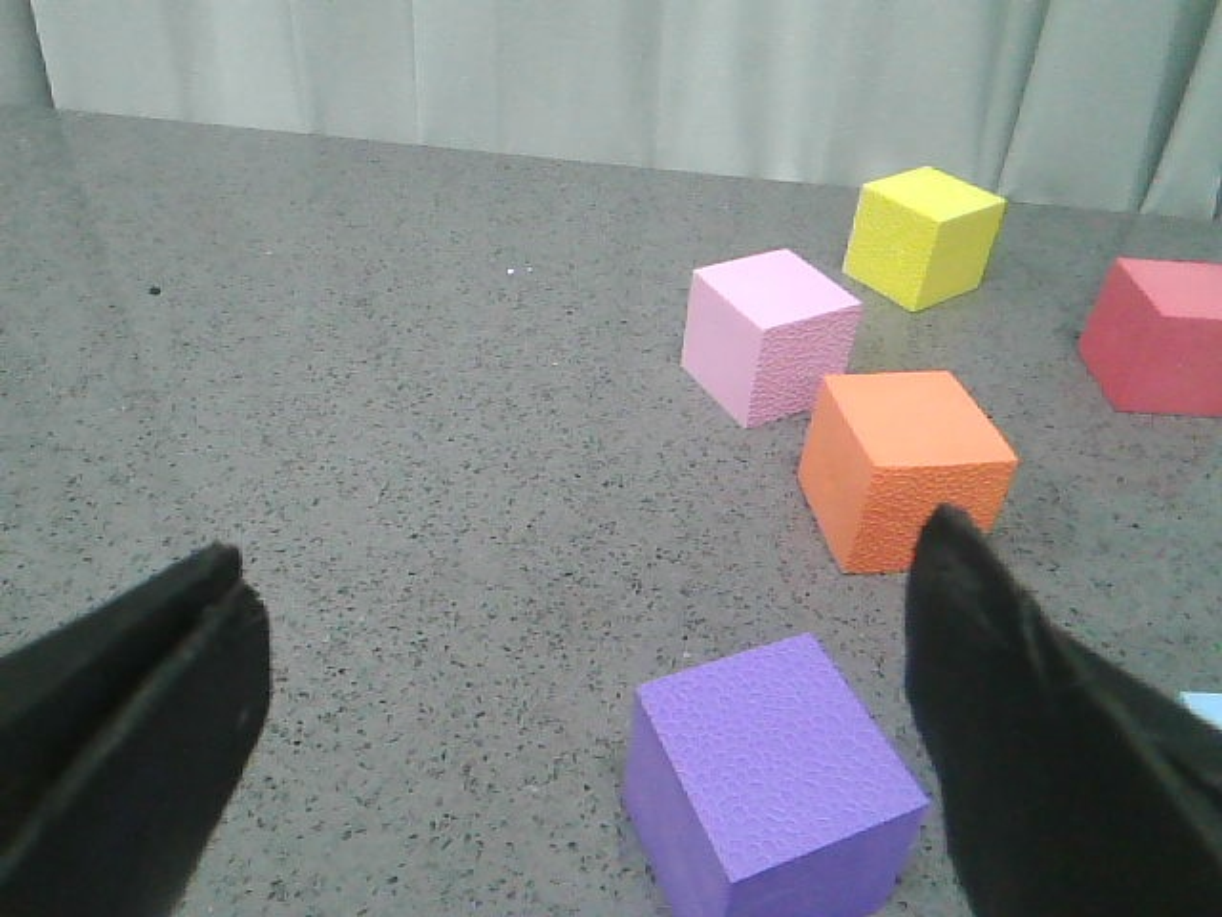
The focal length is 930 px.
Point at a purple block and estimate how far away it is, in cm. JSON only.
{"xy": [774, 807], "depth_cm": 24.4}
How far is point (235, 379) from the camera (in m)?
0.48
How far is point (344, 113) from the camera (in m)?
0.73
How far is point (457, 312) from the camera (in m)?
0.54
